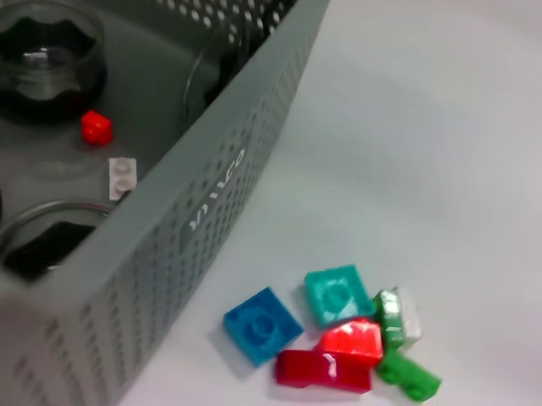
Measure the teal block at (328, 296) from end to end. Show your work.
Actual size ≈ 3.4 cm
Edge pixels: (309, 301), (365, 289)
Size in pixels = √((365 - 309)² + (301 - 289)²) = 57 px
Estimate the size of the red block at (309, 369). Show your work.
Actual size ≈ 4.9 cm
Edge pixels: (276, 366), (369, 375)
Size in pixels = √((369 - 276)² + (375 - 366)²) = 93 px
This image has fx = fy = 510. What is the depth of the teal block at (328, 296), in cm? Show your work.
Distance = focal length · actual size / size in pixels = 510 · 3.4 / 57 = 30.4 cm
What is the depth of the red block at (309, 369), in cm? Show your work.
Distance = focal length · actual size / size in pixels = 510 · 4.9 / 93 = 26.9 cm
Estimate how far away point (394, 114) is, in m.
0.41
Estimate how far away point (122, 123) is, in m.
0.34
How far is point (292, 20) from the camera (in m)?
0.19
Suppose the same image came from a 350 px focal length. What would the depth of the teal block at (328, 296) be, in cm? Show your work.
Distance = focal length · actual size / size in pixels = 350 · 3.4 / 57 = 20.9 cm
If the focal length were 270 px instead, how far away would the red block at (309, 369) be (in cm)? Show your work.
Distance = focal length · actual size / size in pixels = 270 · 4.9 / 93 = 14.2 cm
